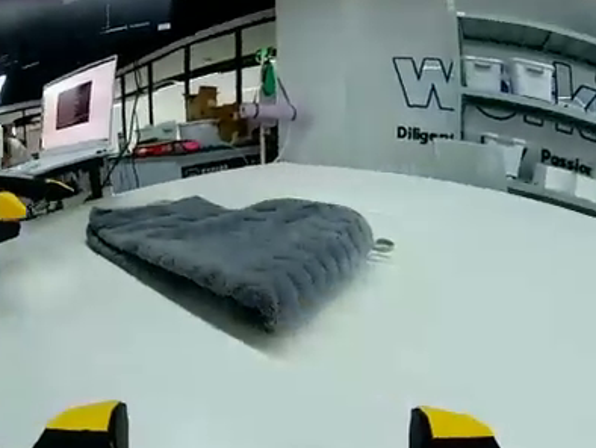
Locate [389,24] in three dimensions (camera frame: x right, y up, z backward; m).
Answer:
(0.836, 1.776, -2.358)

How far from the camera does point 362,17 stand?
2.43m

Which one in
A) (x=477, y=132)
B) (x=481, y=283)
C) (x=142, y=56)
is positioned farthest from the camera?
(x=142, y=56)

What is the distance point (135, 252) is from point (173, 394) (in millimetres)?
190

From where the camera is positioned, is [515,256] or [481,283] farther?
[515,256]

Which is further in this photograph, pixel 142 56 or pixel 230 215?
pixel 142 56

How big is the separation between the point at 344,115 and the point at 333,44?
2.285ft

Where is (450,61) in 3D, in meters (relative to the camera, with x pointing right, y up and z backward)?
(1.286, 1.384, -2.216)

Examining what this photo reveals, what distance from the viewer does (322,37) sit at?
2.61 m

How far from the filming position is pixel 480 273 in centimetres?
32.5

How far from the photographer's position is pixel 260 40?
360.5 centimetres

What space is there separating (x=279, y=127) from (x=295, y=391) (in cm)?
304.1

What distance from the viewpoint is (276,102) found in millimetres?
2537

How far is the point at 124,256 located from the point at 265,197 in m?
0.37

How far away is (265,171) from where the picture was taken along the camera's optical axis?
1.09m

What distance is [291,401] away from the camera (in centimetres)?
15.9

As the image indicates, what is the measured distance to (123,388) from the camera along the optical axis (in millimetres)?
155

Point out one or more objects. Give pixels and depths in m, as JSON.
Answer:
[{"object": "towel", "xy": [238, 248], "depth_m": 0.266}]
